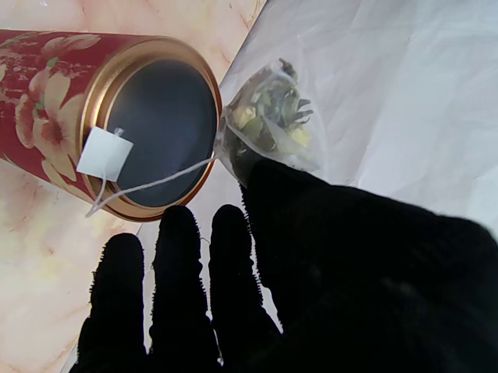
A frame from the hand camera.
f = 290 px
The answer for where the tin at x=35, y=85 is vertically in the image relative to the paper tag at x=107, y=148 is up.
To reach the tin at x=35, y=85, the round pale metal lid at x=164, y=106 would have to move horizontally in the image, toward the left.
